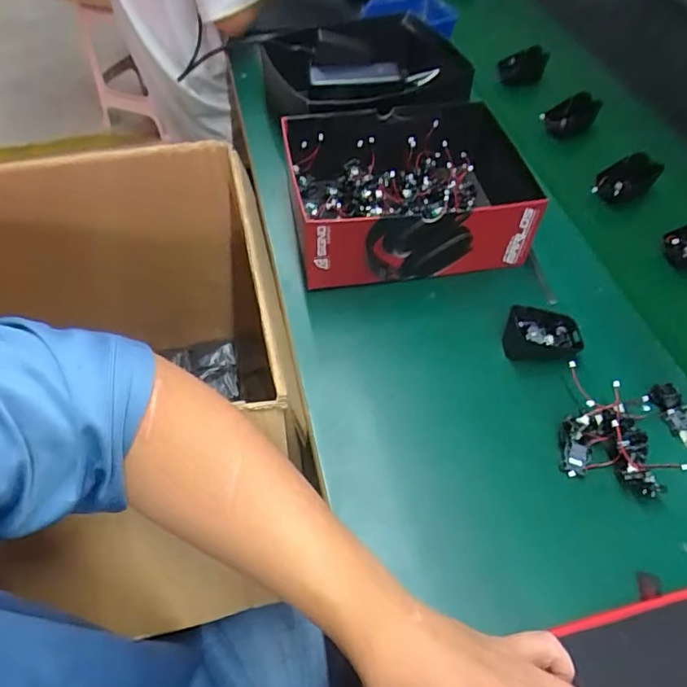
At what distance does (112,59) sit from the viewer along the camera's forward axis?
1651mm

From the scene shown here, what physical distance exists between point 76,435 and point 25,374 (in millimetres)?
42

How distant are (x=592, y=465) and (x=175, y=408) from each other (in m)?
0.329

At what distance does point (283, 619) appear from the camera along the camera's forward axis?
0.515m

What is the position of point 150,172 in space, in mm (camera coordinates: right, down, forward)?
(-220, -195, 620)

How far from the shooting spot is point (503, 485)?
44.4cm

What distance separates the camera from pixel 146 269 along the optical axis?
719 mm

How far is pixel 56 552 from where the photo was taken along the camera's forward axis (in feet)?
1.350

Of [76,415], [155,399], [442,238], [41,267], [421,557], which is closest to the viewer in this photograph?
[76,415]

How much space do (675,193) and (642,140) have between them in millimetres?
85

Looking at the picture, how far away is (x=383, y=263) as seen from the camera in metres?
0.546

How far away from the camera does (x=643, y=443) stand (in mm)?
436

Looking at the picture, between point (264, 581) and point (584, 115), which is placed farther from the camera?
point (584, 115)

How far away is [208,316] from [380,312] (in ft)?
1.058

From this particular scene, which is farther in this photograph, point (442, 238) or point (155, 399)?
point (442, 238)

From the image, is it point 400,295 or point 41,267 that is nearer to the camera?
point 400,295

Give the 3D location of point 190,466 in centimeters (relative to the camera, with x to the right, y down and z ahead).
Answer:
(-9.3, 7.5, 33.0)

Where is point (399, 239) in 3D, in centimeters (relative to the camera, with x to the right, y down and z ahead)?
(5.4, -10.0, 52.1)

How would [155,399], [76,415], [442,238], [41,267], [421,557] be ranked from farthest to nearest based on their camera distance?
[41,267] → [442,238] → [421,557] → [155,399] → [76,415]

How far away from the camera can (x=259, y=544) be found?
33.5cm

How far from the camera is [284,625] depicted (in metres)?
0.514

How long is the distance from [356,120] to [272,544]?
0.469m

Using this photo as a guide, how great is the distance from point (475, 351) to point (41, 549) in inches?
15.88
